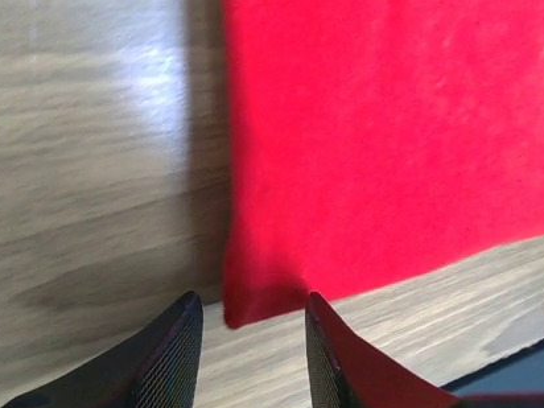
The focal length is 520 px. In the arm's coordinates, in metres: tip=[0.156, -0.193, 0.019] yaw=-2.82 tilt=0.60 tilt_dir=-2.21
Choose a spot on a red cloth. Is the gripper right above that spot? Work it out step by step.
Red cloth: pixel (460, 85)
Spot straight below the gripper: (246, 299)
Error right in the image ≈ 0.071 m
Error up in the image ≈ 0.053 m
Image right, in the arm's axes = (cos(yaw), sin(yaw)) = (cos(-2.82), sin(-2.82)) = (-0.949, -0.316)
Image up, in the arm's axes = (-sin(yaw), cos(yaw)) = (0.316, -0.949)
Move = error right * image right + error up * image up = 0.071 * (-0.949, -0.316) + 0.053 * (0.316, -0.949) = (-0.051, -0.073) m
Goal = tip + move = (0.156, -0.193) + (-0.051, -0.073) = (0.105, -0.266) m
Distance to move = sqrt((-0.051)^2 + (-0.073)^2) = 0.089 m
Lined up (within 0.02 m)? 0.089 >= 0.02, so no
